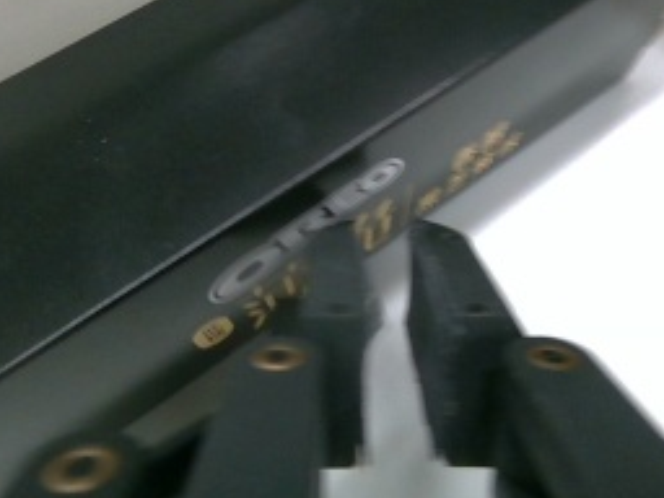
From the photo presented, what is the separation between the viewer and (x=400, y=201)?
0.326ft

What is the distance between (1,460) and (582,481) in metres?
0.076

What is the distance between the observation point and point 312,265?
0.083 metres

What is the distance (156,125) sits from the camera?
0.092 m

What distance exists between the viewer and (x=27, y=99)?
0.316ft

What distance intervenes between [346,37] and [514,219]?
0.068 m

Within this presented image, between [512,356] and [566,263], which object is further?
[566,263]

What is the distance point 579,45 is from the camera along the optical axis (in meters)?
0.109

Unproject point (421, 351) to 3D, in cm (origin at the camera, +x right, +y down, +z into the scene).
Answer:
(1.4, 1.6, 8.7)

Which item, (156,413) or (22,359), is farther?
(156,413)

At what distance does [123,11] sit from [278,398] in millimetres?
83

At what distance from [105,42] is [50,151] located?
24 millimetres

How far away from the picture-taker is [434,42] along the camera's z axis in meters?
0.096

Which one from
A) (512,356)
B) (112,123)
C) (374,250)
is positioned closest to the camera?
(512,356)

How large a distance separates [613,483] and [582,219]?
10.0cm

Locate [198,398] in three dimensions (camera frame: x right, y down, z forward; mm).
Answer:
(-25, 28, 106)

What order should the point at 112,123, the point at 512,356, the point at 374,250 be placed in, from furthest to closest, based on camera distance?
the point at 374,250 > the point at 112,123 > the point at 512,356

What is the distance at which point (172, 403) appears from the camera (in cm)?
10.4

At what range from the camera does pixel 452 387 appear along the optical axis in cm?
7.7

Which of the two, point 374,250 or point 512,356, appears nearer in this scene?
point 512,356

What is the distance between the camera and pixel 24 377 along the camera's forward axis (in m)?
0.081

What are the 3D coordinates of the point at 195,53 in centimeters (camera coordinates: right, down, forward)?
(-2.4, -3.4, 9.8)
